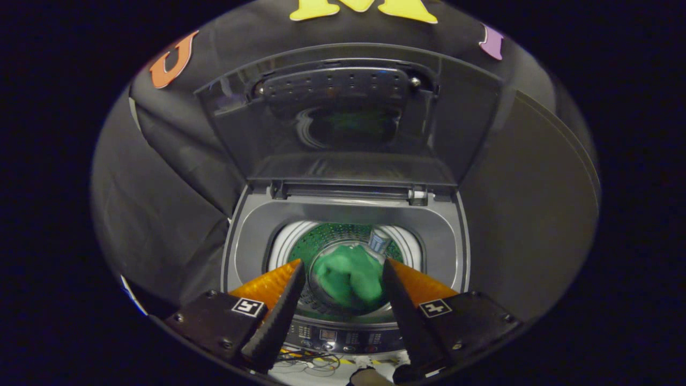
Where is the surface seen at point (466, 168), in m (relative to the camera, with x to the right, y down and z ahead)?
(0.167, -0.043, 0.198)

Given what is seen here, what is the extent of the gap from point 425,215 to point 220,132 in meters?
0.34

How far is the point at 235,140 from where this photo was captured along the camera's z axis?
195 mm

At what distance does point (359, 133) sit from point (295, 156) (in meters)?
0.10

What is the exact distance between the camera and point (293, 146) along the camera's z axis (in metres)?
0.21

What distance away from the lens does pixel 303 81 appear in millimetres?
125

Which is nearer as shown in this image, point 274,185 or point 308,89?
point 308,89

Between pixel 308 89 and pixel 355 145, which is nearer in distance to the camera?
pixel 308 89

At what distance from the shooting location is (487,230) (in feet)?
0.59

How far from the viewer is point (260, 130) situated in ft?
0.60

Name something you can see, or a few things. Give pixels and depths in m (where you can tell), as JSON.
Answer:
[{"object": "control panel", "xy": [343, 338]}, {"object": "grey top-loading washing machine", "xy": [252, 236], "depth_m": 0.251}, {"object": "green garment", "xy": [348, 281]}, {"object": "round drum", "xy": [321, 241]}]

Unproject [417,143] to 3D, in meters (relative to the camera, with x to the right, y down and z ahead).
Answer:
(0.085, -0.073, 0.190)

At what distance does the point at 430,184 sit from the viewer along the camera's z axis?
23.7 cm

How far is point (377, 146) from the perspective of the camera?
203 mm

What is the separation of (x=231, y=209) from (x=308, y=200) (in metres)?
0.97

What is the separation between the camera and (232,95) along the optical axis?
5.21 inches

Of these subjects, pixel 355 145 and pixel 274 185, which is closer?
pixel 355 145

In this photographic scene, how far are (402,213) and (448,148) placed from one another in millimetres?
130
